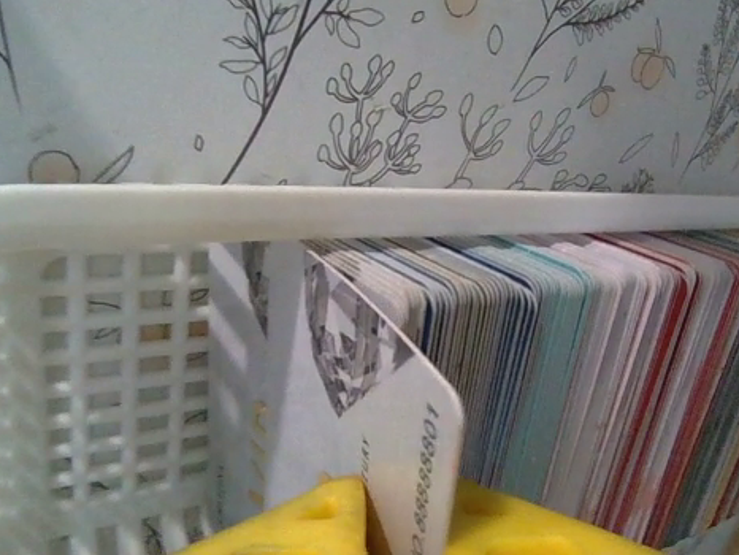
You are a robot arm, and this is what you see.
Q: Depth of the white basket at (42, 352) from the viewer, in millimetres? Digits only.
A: 119
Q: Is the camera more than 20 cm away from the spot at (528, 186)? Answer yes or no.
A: no
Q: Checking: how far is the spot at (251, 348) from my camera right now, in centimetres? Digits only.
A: 12.2
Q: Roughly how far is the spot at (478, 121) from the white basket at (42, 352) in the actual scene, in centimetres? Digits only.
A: 10.6
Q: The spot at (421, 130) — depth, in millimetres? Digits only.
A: 141
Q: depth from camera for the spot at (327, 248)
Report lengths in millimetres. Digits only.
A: 105
